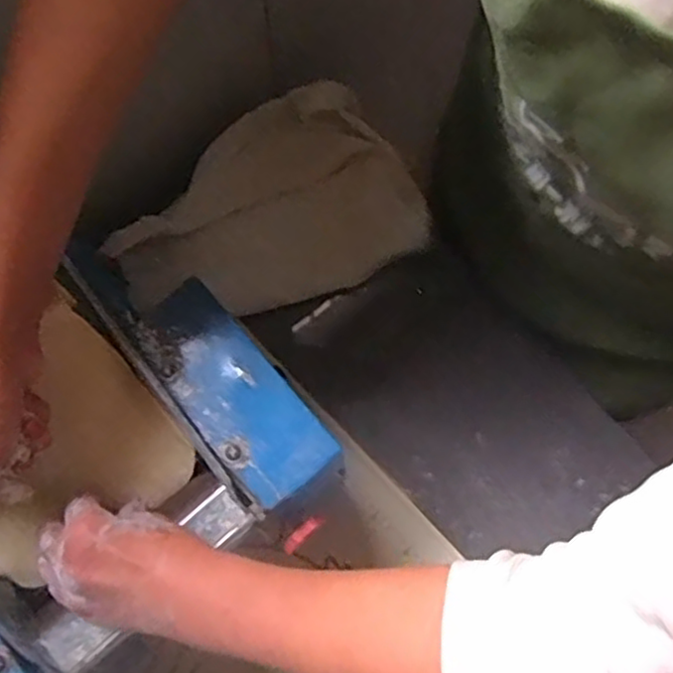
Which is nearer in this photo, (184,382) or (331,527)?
(184,382)

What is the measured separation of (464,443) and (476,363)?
0.093 meters

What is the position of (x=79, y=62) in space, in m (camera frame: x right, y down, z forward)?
(-0.127, -0.135, 0.343)

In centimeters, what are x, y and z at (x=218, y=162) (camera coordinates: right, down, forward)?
(-13.4, -19.8, 78.9)

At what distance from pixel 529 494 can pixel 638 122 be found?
558 millimetres

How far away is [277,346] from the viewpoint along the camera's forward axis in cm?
78.7

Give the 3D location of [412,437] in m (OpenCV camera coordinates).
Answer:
(0.084, 0.111, 0.766)

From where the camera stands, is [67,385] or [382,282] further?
[382,282]

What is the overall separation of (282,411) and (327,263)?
33.9 centimetres

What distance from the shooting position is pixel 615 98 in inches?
9.33

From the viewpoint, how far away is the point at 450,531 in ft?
2.363

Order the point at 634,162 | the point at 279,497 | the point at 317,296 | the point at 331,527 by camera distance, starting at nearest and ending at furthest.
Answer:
the point at 634,162
the point at 279,497
the point at 331,527
the point at 317,296

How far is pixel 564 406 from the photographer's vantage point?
2.501 feet

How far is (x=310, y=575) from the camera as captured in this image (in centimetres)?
36.3

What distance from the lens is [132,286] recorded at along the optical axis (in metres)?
0.770

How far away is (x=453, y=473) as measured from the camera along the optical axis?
749 mm

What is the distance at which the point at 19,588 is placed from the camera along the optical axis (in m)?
0.490

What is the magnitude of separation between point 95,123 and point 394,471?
1.644 ft

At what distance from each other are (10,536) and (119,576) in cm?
13.5

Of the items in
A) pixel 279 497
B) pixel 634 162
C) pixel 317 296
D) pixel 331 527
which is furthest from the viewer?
pixel 317 296

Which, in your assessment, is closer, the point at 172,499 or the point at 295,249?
the point at 172,499

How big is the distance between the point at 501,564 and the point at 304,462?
199mm

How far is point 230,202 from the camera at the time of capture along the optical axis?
0.795m
